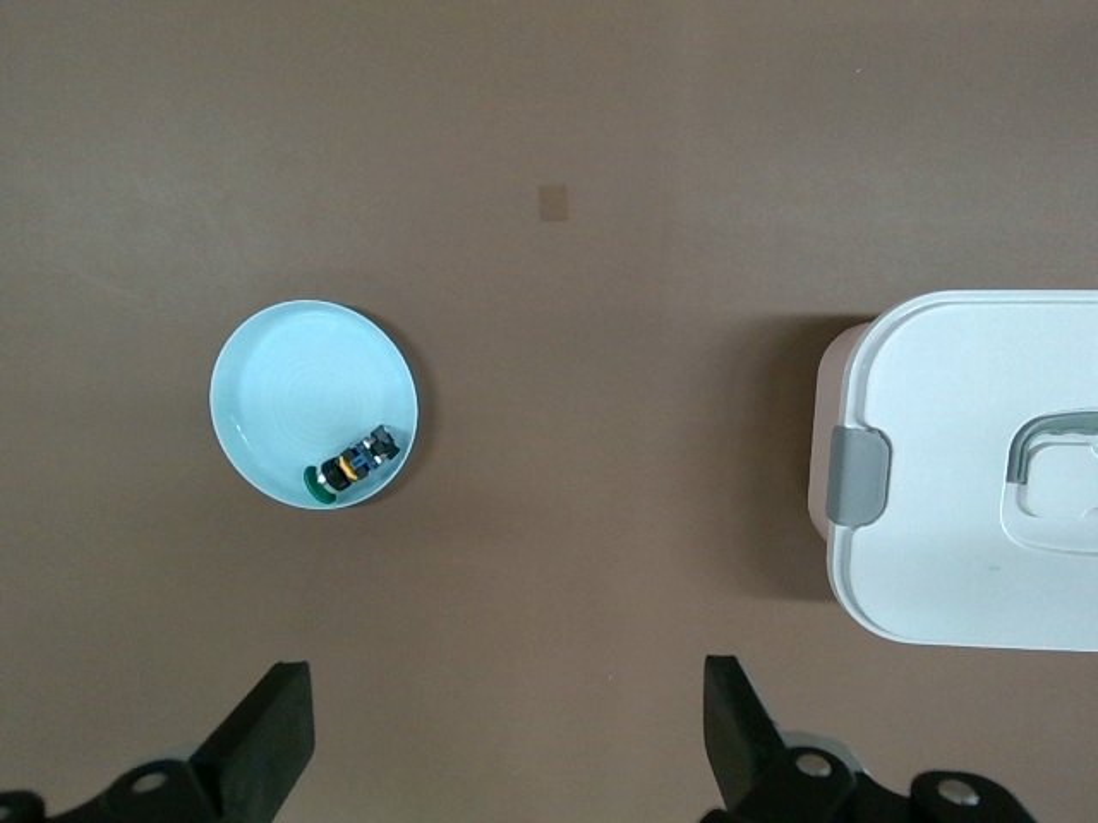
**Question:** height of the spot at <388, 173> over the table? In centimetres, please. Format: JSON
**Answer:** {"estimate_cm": 0.0}

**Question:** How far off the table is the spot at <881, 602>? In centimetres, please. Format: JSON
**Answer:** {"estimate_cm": 15.0}

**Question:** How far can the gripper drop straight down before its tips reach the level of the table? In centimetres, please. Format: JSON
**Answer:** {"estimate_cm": 42.9}

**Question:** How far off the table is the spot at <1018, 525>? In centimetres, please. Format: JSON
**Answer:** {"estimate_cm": 14.7}

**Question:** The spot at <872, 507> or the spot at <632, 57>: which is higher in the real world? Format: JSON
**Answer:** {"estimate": "spot at <872, 507>"}

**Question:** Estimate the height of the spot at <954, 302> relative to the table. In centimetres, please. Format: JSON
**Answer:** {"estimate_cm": 15.1}

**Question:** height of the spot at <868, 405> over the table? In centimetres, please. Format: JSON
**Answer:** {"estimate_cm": 15.0}

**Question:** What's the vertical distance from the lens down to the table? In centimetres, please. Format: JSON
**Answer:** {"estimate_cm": 58.0}

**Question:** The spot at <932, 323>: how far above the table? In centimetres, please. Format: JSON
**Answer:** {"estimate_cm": 15.1}

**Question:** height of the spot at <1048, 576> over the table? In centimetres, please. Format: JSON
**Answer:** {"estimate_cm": 15.0}

